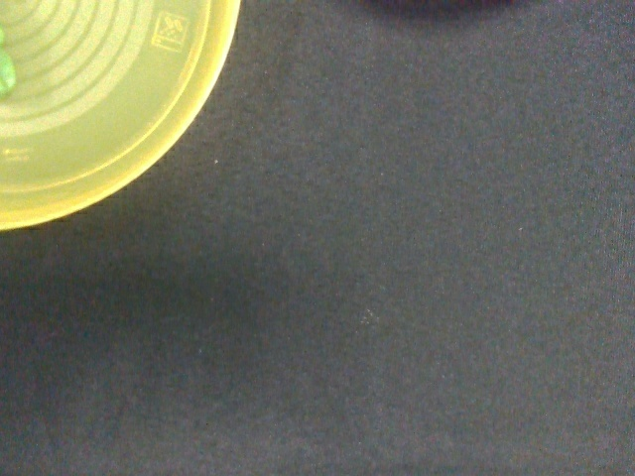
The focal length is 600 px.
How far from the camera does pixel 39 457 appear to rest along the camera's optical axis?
22.9 cm

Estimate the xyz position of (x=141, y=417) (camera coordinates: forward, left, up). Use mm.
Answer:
(229, 67, -67)

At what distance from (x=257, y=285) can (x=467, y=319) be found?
8.0 centimetres

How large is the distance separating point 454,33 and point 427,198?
6.3 centimetres

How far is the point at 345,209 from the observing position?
228 mm

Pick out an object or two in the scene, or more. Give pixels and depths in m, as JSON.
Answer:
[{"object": "yellow plate", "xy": [90, 99], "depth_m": 0.225}]

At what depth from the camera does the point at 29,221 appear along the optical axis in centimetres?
20.8

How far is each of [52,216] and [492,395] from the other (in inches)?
6.72

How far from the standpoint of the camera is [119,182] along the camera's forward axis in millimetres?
214

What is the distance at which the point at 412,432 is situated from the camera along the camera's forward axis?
8.94 inches

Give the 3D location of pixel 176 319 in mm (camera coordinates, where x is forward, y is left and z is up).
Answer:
(229, 54, -31)

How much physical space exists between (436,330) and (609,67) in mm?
117

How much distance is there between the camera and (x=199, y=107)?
0.689 feet

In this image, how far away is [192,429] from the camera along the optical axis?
0.228m

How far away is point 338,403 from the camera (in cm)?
22.8
